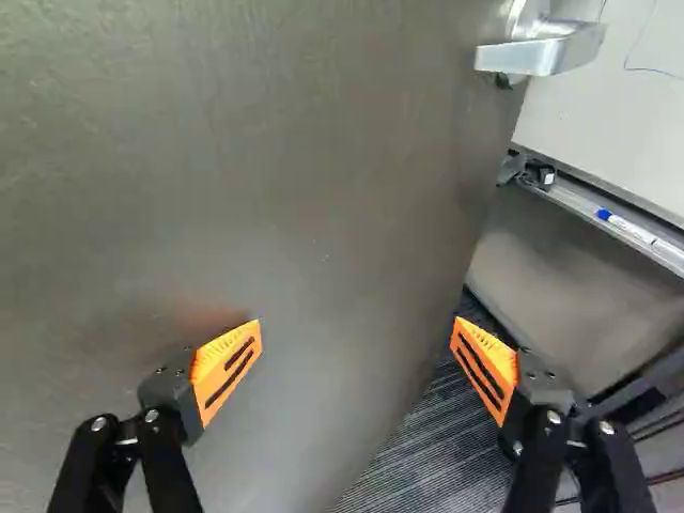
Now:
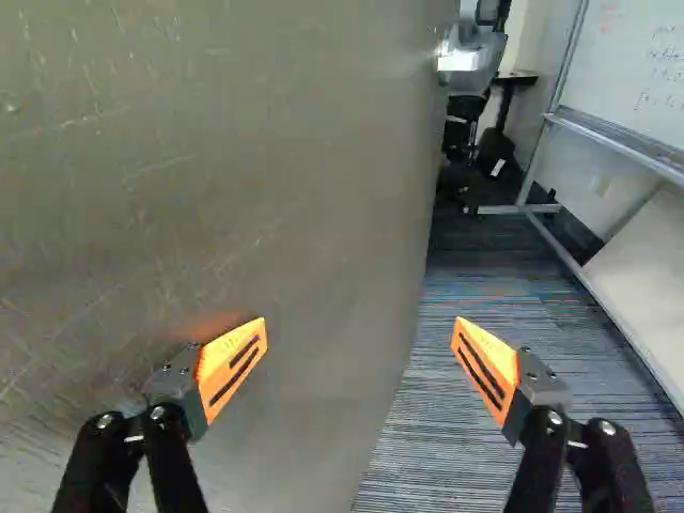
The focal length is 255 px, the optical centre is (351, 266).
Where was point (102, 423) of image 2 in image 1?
on the gripper
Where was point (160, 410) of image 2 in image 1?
on the gripper
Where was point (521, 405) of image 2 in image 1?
on the gripper
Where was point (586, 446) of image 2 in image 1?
on the gripper
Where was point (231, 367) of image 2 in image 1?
on the gripper
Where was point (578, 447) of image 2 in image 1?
on the gripper
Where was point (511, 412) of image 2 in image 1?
on the gripper
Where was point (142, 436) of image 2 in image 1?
on the gripper
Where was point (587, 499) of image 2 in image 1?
on the gripper
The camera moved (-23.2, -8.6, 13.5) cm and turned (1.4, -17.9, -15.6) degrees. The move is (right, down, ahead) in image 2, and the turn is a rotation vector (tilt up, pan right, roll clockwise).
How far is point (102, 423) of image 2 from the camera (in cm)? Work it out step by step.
Match in image 1: it moves with the camera, so can't triangulate
Estimated depth ≈ 9.8 cm
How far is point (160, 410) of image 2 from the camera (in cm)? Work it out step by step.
Match in image 1: it moves with the camera, so can't triangulate
Estimated depth ≈ 10.2 cm
